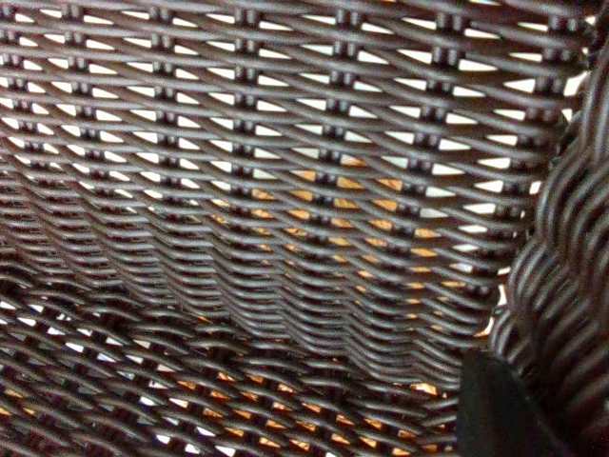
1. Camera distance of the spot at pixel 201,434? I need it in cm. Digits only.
18.1
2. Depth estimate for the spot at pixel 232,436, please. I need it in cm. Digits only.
17.9
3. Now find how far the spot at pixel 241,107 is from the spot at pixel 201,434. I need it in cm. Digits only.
10.2
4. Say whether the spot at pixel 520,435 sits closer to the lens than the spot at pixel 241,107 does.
Yes.
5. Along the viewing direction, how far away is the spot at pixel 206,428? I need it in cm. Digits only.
18.2
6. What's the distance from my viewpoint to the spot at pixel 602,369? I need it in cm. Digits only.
10.1
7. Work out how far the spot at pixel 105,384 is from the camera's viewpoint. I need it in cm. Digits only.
19.6
